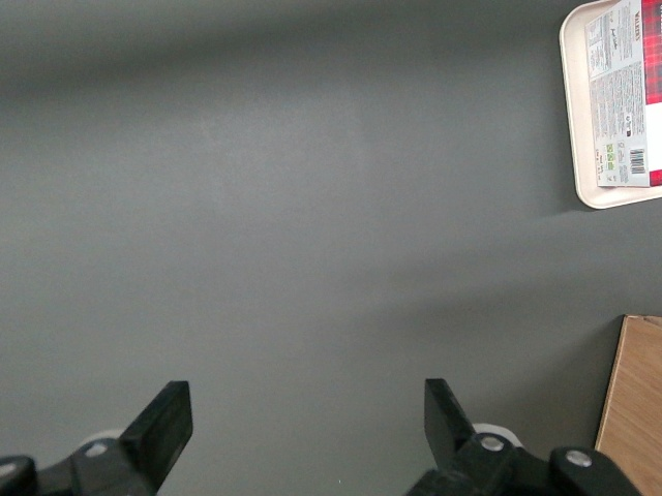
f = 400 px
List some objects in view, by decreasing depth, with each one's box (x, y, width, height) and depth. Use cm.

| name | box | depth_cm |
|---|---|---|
| white plastic tray | [560, 0, 102, 209] | 49.8 |
| red and white box | [585, 0, 77, 187] | 42.9 |

